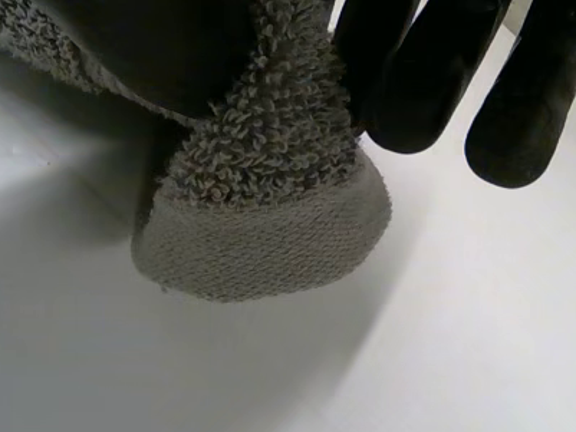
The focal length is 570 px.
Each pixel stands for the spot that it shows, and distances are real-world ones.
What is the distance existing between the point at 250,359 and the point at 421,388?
60mm

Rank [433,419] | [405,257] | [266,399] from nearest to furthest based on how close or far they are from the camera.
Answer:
[266,399], [433,419], [405,257]

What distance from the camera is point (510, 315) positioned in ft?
0.740

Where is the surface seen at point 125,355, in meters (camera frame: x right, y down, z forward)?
(-0.036, 0.031, 0.130)

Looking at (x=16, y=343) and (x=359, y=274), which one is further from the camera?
(x=359, y=274)

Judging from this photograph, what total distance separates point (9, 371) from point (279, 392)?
2.45 inches

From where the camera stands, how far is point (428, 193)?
0.817ft

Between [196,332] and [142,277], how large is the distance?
1.9cm

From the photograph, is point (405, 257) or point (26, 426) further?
point (405, 257)

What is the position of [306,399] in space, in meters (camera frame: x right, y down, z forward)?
(0.005, 0.048, 0.150)

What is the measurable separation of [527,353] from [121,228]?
16.0 cm

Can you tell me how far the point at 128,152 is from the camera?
6.45 inches

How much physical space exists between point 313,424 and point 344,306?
4.1cm

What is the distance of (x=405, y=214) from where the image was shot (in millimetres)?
228

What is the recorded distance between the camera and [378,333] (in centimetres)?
17.8

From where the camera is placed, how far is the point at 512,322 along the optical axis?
0.223 meters

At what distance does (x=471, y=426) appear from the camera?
17.7 cm

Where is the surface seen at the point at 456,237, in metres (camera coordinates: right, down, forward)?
(0.072, 0.009, 0.238)

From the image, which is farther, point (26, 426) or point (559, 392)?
point (559, 392)

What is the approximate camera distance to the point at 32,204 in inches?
5.45

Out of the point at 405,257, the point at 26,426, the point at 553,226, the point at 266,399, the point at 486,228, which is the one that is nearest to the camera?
the point at 26,426

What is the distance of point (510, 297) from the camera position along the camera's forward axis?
233mm
